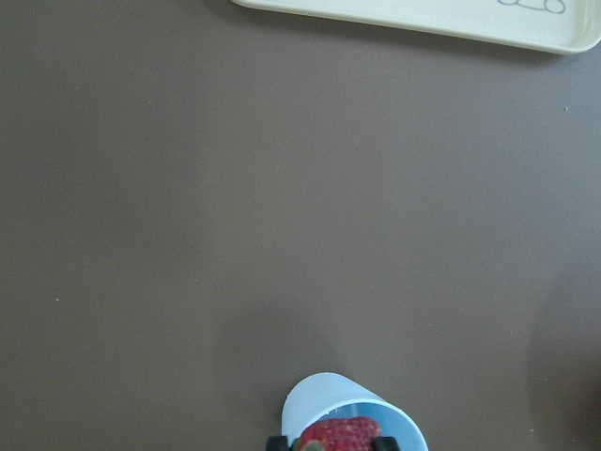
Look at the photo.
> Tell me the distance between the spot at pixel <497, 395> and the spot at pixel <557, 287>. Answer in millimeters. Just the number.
94
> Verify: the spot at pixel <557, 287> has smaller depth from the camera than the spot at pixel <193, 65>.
No
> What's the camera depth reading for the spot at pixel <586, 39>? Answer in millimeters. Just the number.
338
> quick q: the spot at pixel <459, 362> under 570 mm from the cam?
Yes
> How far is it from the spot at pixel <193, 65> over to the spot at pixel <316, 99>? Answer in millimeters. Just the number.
86
